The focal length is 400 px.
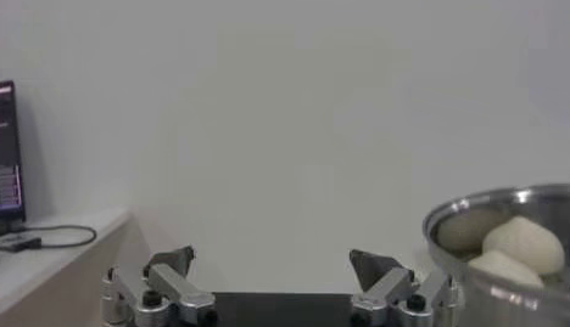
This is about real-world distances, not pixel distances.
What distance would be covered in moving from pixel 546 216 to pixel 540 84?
0.271 meters

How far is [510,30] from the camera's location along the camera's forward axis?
66.1cm

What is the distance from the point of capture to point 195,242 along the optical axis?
724 millimetres

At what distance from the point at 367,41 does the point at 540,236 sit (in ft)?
1.249

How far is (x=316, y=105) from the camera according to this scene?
0.687m

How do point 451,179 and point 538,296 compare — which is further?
point 451,179

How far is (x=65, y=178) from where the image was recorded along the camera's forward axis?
72.0 centimetres

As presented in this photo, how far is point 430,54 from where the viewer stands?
0.670 m

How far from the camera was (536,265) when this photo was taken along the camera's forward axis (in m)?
0.448

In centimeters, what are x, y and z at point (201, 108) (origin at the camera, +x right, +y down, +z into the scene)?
(-14.7, -9.6, 69.5)

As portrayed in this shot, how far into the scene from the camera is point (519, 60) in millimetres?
665

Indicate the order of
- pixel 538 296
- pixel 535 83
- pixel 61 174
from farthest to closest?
1. pixel 61 174
2. pixel 535 83
3. pixel 538 296

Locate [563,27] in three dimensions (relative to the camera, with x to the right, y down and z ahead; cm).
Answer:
(43.4, -21.3, 65.6)

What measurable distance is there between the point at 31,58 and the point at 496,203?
78.4cm

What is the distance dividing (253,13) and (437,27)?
11.85 inches

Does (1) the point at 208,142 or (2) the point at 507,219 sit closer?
(2) the point at 507,219

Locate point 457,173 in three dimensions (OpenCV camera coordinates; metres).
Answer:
(0.286, 0.016, 0.691)

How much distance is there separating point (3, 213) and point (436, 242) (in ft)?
2.296

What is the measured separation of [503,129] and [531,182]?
101 mm

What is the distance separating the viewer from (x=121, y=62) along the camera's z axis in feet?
2.272

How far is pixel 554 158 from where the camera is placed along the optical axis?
2.236 feet

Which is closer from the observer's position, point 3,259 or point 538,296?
point 538,296

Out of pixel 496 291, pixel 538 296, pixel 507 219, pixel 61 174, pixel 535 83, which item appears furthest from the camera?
pixel 61 174
